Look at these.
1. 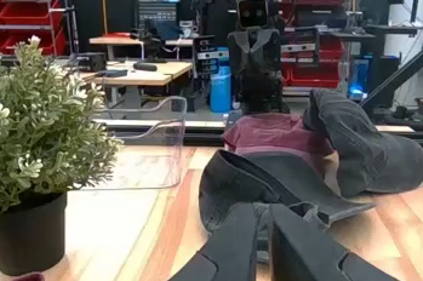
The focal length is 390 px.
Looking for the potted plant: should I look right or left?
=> left
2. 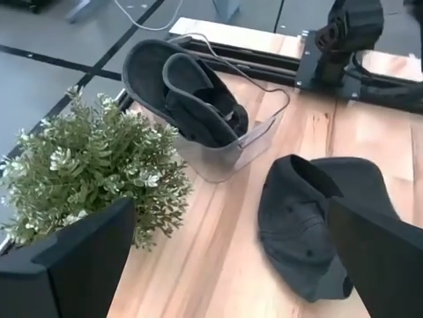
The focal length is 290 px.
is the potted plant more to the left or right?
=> left
